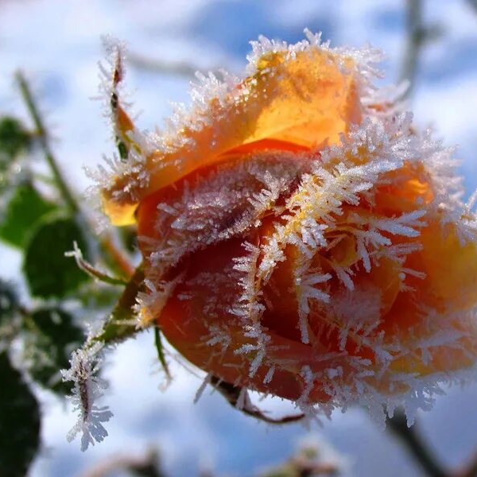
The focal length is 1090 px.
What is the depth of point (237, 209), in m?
0.142
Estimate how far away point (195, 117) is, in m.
0.146
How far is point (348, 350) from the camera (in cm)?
14.1
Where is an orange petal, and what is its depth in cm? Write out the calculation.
Position in the image: (248, 118)
Edges: (102, 199), (353, 67)
Size in the image = sqrt((353 - 102)^2 + (199 - 67)^2) = 284 px
Actual size: about 3.8 cm
Distance from the camera = focal length * actual size / size in the image = 1090 * 3.8 / 284 = 14.6 cm
